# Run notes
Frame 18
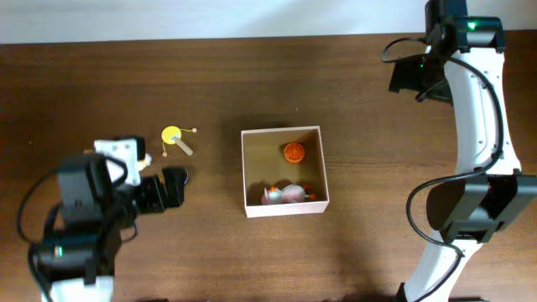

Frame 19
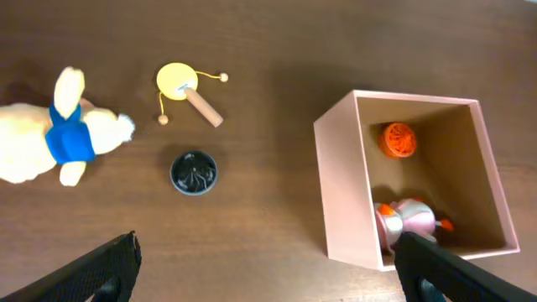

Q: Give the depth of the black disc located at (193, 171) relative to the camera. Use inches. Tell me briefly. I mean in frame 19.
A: The depth of the black disc located at (193, 171) is 12.1 inches.
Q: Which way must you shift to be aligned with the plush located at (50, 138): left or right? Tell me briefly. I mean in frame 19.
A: To center on the plush located at (50, 138), the arm must translate left.
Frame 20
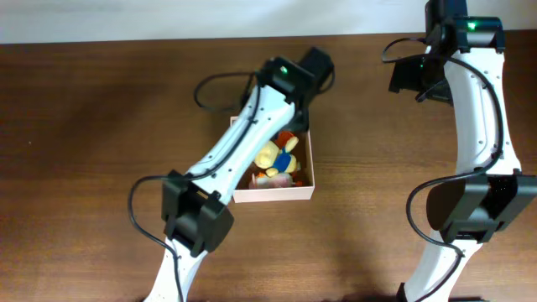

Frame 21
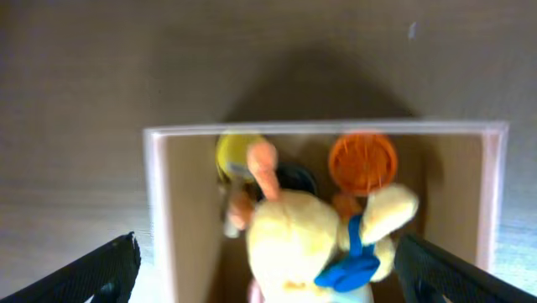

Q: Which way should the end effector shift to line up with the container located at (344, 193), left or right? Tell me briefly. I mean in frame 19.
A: Compared with the jaws, the container located at (344, 193) is off to the right.
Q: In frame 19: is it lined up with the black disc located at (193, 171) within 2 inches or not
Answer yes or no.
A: no
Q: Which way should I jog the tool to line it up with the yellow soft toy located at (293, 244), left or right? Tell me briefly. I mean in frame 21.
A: To grasp the yellow soft toy located at (293, 244), the jaws have to slide right.
